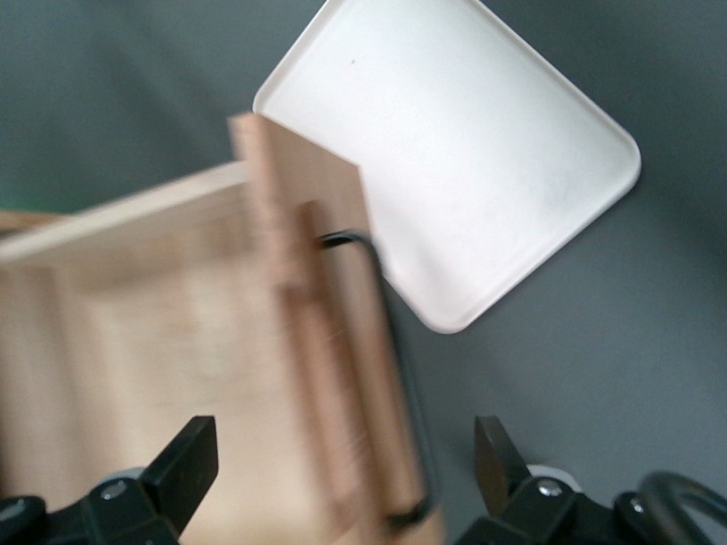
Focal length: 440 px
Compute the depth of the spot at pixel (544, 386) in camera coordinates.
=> It's 46.3 centimeters away.
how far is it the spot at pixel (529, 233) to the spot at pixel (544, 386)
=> Just about 16.4 centimeters.
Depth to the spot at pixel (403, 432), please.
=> The spot at pixel (403, 432) sits about 24.1 centimeters away.
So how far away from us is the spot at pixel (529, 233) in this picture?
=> Maybe 45.7 centimeters.
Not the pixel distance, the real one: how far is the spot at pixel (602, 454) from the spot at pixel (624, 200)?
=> Approximately 26.0 centimeters.
